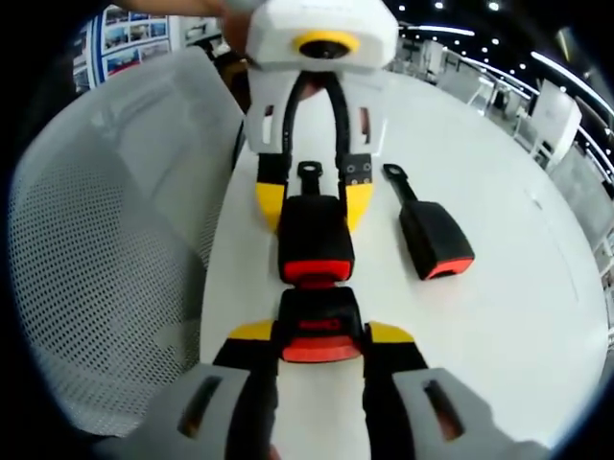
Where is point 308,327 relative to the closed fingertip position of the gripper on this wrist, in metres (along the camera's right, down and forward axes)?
(-0.006, -0.010, -0.023)

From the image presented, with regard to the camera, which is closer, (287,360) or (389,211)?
(287,360)

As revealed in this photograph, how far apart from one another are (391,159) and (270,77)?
0.208m

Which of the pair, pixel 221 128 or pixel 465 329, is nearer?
pixel 465 329

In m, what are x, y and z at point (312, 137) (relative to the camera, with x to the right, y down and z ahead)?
(-0.001, -0.146, 0.283)

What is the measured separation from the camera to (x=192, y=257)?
17.0 cm

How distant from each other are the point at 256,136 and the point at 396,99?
23.48 inches

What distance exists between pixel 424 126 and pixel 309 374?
19.25 inches

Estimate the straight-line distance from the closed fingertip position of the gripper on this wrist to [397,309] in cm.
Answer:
6.0

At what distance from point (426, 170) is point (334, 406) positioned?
291mm

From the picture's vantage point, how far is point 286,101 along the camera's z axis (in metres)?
0.110

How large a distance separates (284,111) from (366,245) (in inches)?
4.86

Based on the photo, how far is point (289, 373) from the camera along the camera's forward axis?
0.108m

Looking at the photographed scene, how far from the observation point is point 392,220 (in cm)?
18.5

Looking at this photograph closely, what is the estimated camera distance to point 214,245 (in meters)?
0.165

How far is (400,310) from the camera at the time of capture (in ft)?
0.439

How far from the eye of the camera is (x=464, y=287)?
141mm

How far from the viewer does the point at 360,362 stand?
0.367 ft

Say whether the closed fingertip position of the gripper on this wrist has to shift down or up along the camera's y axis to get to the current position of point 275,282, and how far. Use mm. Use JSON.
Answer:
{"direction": "up", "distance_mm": 25}

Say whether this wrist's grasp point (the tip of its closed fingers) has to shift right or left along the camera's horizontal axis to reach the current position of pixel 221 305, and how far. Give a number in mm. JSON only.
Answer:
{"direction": "left", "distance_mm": 73}

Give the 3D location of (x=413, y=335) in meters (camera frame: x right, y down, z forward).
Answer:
(0.074, 0.075, 0.121)

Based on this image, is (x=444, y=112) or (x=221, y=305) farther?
(x=444, y=112)

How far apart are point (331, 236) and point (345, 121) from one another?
8.1 centimetres

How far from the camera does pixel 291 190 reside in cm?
20.9

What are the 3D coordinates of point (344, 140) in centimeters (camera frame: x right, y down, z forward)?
(2.3, -6.6, 13.1)

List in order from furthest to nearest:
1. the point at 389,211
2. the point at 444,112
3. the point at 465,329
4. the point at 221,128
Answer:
the point at 444,112
the point at 221,128
the point at 389,211
the point at 465,329

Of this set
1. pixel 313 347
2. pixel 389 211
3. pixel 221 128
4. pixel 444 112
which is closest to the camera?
pixel 313 347
